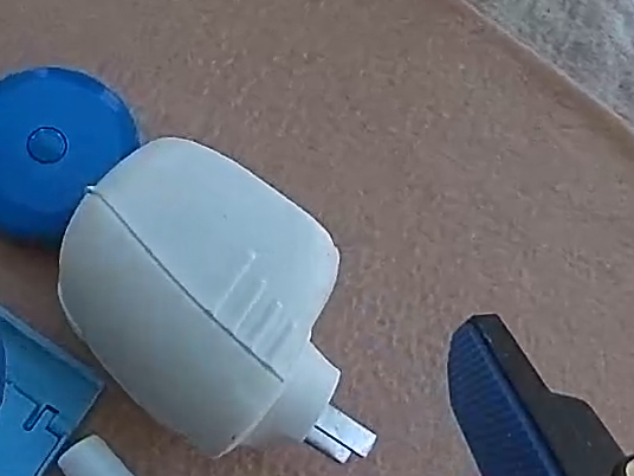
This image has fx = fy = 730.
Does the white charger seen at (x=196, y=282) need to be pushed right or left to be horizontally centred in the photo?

right

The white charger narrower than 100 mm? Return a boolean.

true

